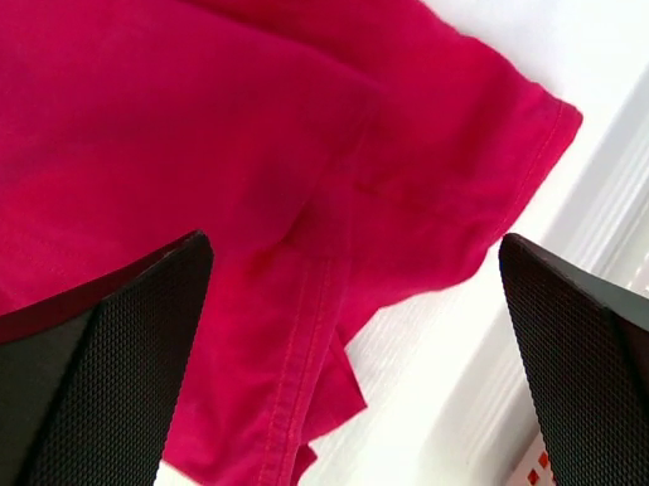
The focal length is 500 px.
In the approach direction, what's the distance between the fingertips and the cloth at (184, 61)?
5.4 centimeters
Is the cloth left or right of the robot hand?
Left
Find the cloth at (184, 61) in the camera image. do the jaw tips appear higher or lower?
Lower
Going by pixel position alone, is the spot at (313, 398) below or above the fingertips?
Below
